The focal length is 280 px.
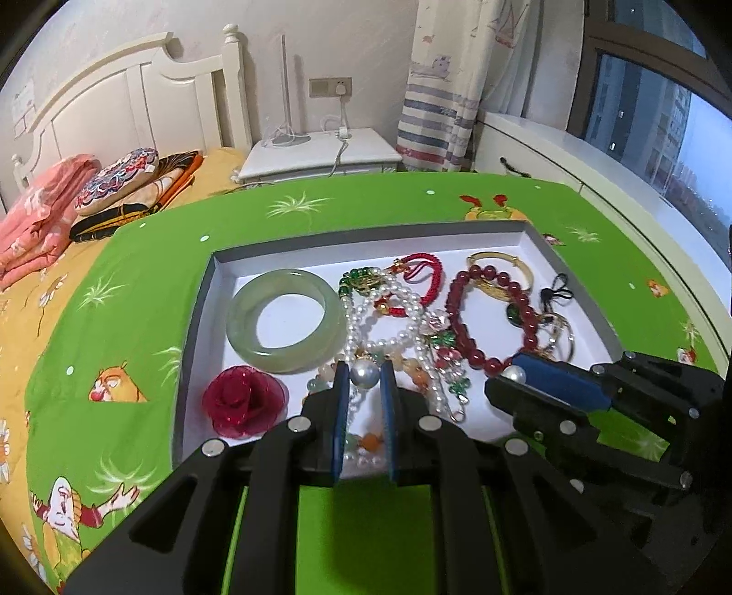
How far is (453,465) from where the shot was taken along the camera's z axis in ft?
0.203

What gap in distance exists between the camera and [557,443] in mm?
76

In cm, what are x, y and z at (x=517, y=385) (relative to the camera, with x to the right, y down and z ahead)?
(6.6, 3.7, 10.6)

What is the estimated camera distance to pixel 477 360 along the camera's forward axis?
0.536ft

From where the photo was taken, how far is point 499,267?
0.765 feet

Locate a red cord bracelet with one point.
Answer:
(419, 283)

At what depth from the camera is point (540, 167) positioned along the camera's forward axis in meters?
0.488

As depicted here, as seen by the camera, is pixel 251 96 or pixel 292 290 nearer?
pixel 292 290

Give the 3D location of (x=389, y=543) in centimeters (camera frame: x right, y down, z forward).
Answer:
(1.2, 12.1, 10.2)

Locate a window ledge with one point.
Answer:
[594, 155]

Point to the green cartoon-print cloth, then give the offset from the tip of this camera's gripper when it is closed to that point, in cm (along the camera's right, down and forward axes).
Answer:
[137,296], offset (-22.0, -3.9, 7.7)

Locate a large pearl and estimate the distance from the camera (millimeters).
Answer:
[363, 373], 126 millimeters

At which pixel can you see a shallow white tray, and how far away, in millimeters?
[578, 317], 187 millimeters

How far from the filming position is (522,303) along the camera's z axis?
0.597 ft

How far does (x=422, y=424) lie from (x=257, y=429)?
10.3cm

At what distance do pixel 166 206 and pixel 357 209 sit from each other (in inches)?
28.98

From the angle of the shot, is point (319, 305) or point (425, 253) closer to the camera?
point (319, 305)

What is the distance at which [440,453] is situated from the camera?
0.066 metres

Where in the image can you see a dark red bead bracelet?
(493, 316)

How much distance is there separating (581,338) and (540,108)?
2.915ft

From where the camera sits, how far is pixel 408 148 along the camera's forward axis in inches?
34.04

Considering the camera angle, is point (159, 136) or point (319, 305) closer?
point (319, 305)

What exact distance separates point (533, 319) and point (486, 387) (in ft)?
0.270
